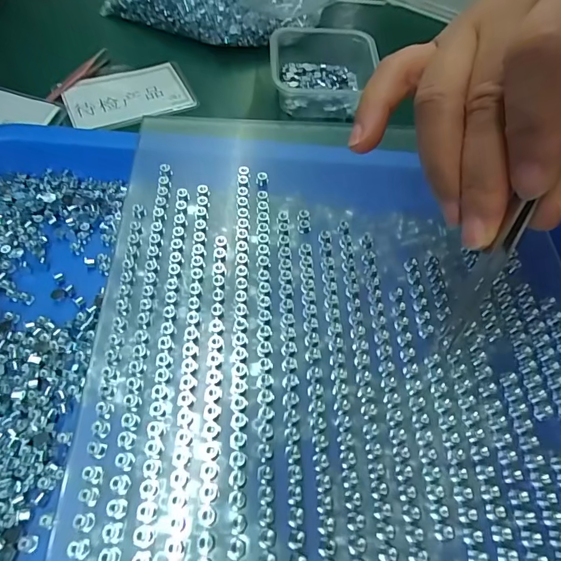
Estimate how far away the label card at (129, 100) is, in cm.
31.6
